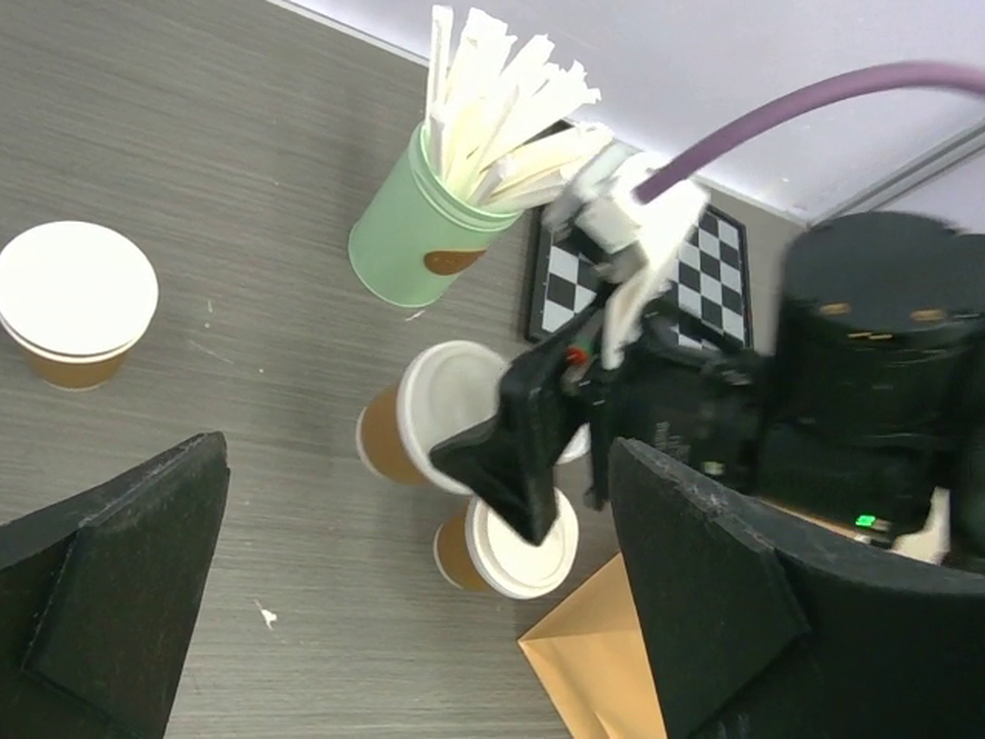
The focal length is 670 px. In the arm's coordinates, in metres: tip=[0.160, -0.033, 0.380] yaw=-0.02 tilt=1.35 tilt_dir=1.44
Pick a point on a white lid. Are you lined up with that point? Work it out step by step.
White lid: at (76, 291)
Where the gripper would land if lowered vertically: (180, 612)
Gap right in the picture ≈ -0.100 m
Gap up in the picture ≈ 0.166 m
Picture right, in the arm's axes = (cos(yaw), sin(yaw)) = (cos(-0.02), sin(-0.02)) = (1.000, -0.020)
Picture up, in the arm's axes = (-sin(yaw), cos(yaw)) = (0.020, 1.000)
Move = gap right · picture right + gap up · picture up = -0.100 · (1.000, -0.020) + 0.166 · (0.020, 1.000) = (-0.097, 0.168) m
Target = tip + move = (0.160, -0.033) + (-0.097, 0.168) = (0.063, 0.135) m
Distance to move = √((-0.097)² + 0.168²) = 0.194 m
Lined up (within 0.02 m)? 0.194 ≥ 0.02, so no
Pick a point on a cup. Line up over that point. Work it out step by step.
Cup: at (420, 234)
Where the gripper would land if lowered vertically: (180, 612)
Gap right in the picture ≈ 0.126 m
Gap up in the picture ≈ 0.283 m
Picture right, in the arm's axes = (cos(yaw), sin(yaw)) = (cos(-0.02), sin(-0.02)) = (1.000, -0.020)
Picture up, in the arm's axes = (-sin(yaw), cos(yaw)) = (0.020, 1.000)
Move = gap right · picture right + gap up · picture up = 0.126 · (1.000, -0.020) + 0.283 · (0.020, 1.000) = (0.132, 0.280) m
Target = tip + move = (0.160, -0.033) + (0.132, 0.280) = (0.292, 0.247) m
Distance to move = √(0.132² + 0.280²) = 0.310 m
Lined up before moving (within 0.02 m)? 0.310 ≥ 0.02, so no
